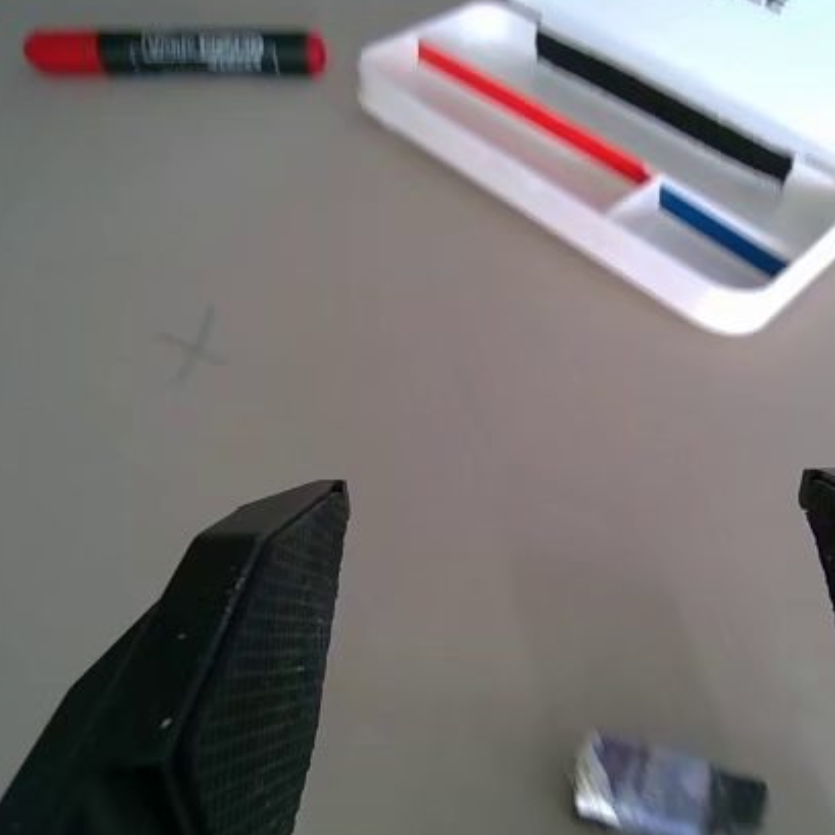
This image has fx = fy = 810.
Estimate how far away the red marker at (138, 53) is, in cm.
33.2
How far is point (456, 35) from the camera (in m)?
0.358
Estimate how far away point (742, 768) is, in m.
0.177
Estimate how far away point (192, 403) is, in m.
0.239
